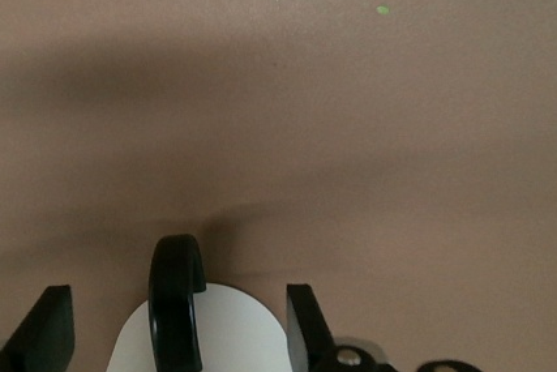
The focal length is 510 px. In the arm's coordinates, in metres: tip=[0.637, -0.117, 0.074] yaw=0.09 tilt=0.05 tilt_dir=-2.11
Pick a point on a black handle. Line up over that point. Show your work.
Black handle: pixel (178, 308)
Spot straight below the gripper: (184, 272)
Offset right in the picture ≈ -0.002 m
Offset up in the picture ≈ -0.008 m
Picture right, in the arm's axes = (cos(yaw), sin(yaw)) = (cos(0.09), sin(0.09)) = (0.996, 0.090)
Picture up, in the arm's axes = (-sin(yaw), cos(yaw)) = (-0.090, 0.996)
Move = offset right × picture right + offset up × picture up = -0.002 × (0.996, 0.090) + (-0.008) × (-0.090, 0.996) = (-0.001, -0.008) m
Goal = tip + move = (0.637, -0.117) + (-0.001, -0.008) = (0.636, -0.125) m
Length of the move = √((-0.001)² + (-0.008)²) = 0.008 m
Lined up to begin with (within 0.02 m)? 0.008 < 0.02, so yes
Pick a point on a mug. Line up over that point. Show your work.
Mug: pixel (241, 354)
Spot straight below the gripper: (184, 272)
Offset right in the picture ≈ 0.022 m
Offset up in the picture ≈ -0.035 m
Picture right, in the arm's axes = (cos(yaw), sin(yaw)) = (cos(0.09), sin(0.09)) = (0.996, 0.090)
Picture up, in the arm's axes = (-sin(yaw), cos(yaw)) = (-0.090, 0.996)
Move = offset right × picture right + offset up × picture up = 0.022 × (0.996, 0.090) + (-0.035) × (-0.090, 0.996) = (0.025, -0.033) m
Goal = tip + move = (0.637, -0.117) + (0.025, -0.033) = (0.662, -0.150) m
Length of the move = √(0.025² + (-0.033)²) = 0.041 m
Lined up to begin with (within 0.02 m)? 0.041 ≥ 0.02, so no
